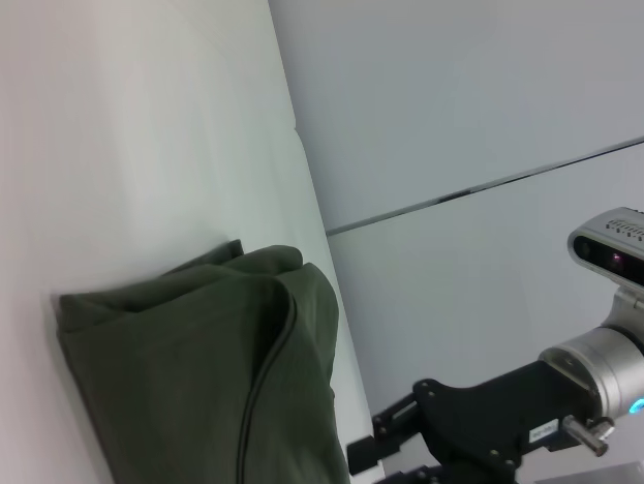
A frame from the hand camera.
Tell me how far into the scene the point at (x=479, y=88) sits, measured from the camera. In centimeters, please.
84.6 centimeters
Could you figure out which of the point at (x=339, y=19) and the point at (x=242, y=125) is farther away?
The point at (x=339, y=19)
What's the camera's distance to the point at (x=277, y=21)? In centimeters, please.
93.5 centimeters
